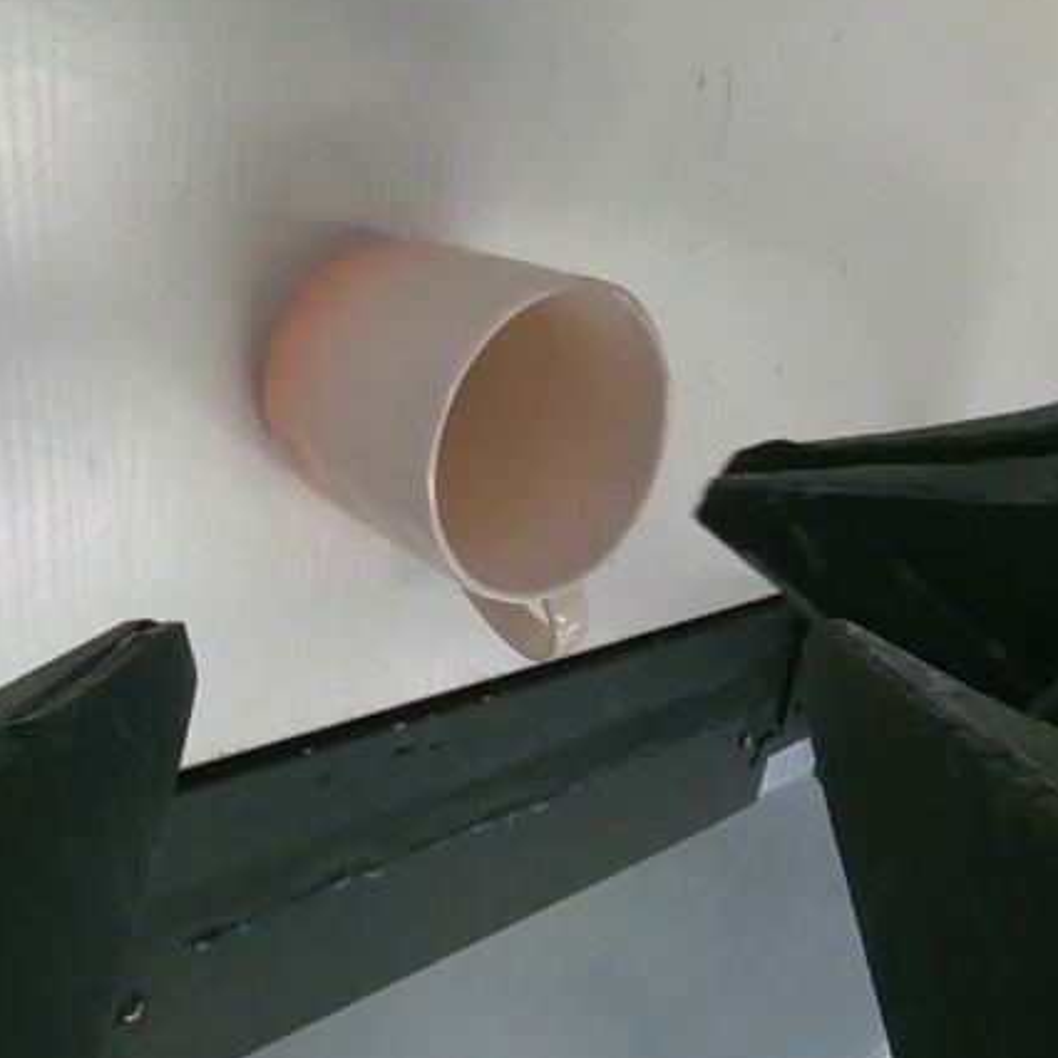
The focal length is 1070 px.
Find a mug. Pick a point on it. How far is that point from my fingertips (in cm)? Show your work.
Where the fingertips would meet: pixel (495, 647), depth ≈ 14.9 cm
Mug: pixel (530, 401), depth ≈ 32.7 cm
Forward = object depth − fingertip depth = 32.7 − 14.9 = 17.8 cm
Right of the fingertips ≈ 0.9 cm
Down from the fingertips ≈ -5.3 cm
Straight-line distance = √(forward² + right² + down²) = √(17.8² + 0.9² + (-5.3)²) = 18.6 cm
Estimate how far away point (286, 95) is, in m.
0.291
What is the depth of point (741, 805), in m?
0.617
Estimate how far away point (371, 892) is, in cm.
42.2
